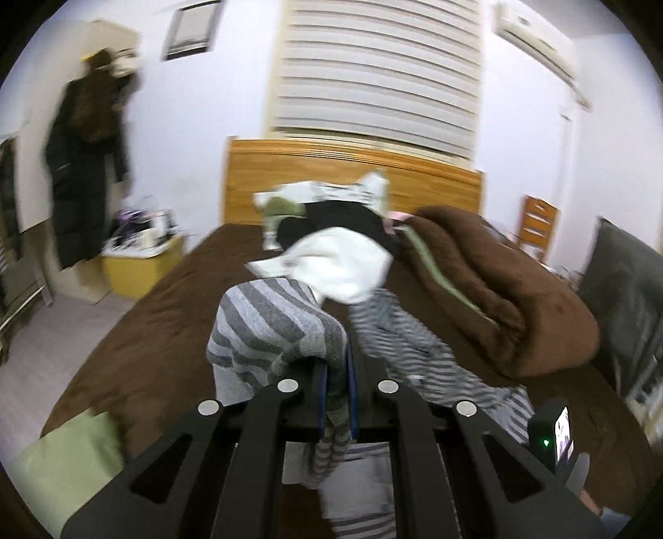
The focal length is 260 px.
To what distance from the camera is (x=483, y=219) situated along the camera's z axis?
1.00 m

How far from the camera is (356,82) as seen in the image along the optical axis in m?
1.08

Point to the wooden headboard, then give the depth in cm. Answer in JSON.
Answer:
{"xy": [332, 165], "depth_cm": 122.0}

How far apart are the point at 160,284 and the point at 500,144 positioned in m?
1.95

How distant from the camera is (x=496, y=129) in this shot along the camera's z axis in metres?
1.19

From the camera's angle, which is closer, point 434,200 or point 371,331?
point 371,331

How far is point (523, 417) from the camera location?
349 mm

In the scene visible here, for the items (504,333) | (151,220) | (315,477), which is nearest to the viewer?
(315,477)

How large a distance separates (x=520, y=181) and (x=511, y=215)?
268 millimetres

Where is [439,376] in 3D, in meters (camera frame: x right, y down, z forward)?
(0.234, 0.225, 0.484)

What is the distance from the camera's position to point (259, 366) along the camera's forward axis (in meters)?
0.10

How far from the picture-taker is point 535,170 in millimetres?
1302

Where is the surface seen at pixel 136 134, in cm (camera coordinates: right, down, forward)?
(-126.6, -89.5, 109.0)

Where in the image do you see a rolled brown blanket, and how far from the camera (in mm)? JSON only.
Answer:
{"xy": [497, 290], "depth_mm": 612}

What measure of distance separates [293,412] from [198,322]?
0.59 metres

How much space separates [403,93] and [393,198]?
2.026 ft

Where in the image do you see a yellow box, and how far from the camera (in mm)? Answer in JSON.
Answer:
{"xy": [141, 265], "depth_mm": 1092}

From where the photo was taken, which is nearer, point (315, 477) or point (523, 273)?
point (315, 477)

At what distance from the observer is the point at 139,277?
1.13m

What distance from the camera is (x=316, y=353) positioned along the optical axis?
0.316 feet
